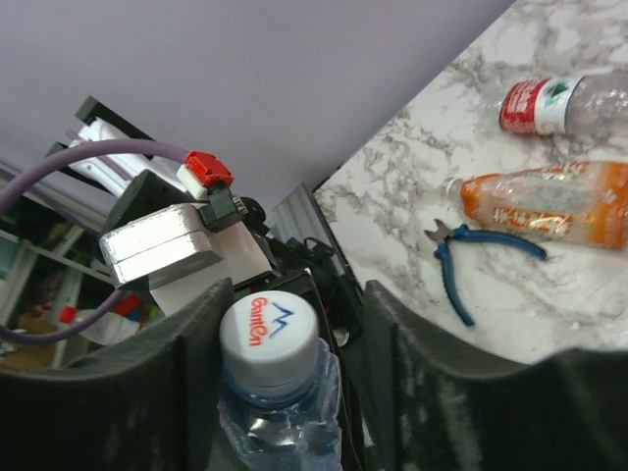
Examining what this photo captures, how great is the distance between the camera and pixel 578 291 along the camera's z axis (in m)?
0.379

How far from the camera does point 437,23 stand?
685mm

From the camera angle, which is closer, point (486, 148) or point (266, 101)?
point (486, 148)

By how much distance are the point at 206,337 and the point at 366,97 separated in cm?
70.9

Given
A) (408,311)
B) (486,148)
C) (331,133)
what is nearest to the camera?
(408,311)

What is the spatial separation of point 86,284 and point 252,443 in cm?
277.0

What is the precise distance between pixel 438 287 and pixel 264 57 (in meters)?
0.467

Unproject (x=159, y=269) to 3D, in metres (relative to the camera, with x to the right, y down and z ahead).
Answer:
(-0.064, 0.013, 0.155)

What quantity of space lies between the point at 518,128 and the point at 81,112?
0.517 m

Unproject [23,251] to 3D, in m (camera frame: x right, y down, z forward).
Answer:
(-1.790, 0.081, 2.312)

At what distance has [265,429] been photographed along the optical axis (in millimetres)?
125

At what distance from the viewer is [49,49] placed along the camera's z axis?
55.6cm

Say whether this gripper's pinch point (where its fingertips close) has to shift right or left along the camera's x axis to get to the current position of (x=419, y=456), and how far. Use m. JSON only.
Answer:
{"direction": "right", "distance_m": 0.025}

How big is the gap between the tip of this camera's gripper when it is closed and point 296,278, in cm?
5.2

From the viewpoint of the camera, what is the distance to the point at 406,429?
79mm

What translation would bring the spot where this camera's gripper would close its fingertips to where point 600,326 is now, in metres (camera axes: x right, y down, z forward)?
(0.270, 0.062, 0.205)

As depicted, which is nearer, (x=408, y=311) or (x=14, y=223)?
(x=408, y=311)

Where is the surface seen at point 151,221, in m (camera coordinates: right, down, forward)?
(-0.068, -0.007, 0.157)

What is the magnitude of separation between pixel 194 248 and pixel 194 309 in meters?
0.050

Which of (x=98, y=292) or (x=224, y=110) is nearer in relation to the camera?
(x=224, y=110)

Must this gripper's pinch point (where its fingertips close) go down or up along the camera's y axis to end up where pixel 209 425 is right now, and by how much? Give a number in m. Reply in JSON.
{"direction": "down", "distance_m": 0.032}

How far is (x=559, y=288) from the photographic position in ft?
1.288

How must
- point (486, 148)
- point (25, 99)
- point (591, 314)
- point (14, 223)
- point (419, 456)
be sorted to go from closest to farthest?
point (419, 456)
point (591, 314)
point (486, 148)
point (25, 99)
point (14, 223)

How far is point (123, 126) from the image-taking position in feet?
1.479

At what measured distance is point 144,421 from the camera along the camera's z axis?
0.067m

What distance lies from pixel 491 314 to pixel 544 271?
0.238 ft

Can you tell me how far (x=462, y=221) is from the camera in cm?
51.0
